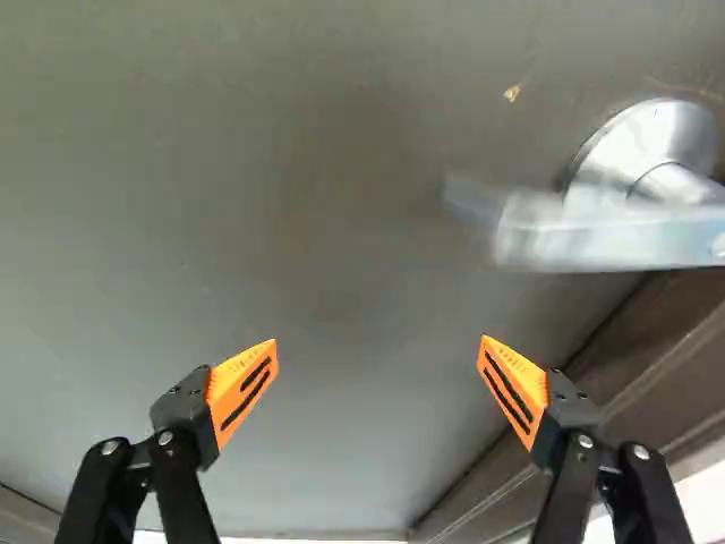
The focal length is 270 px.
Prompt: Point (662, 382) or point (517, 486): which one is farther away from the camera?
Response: point (517, 486)

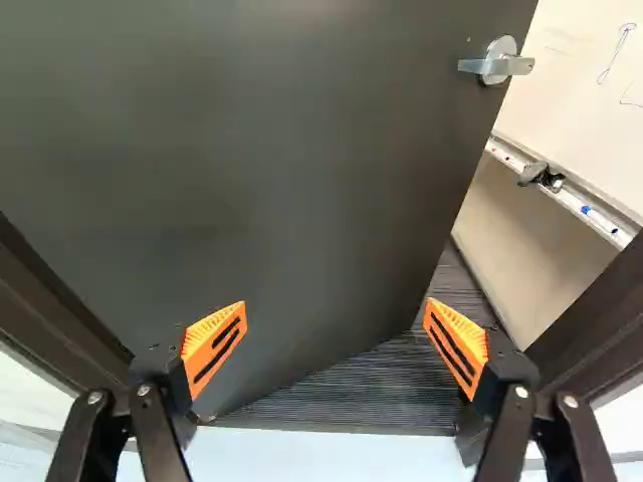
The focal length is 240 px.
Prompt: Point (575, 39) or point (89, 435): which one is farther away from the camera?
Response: point (575, 39)

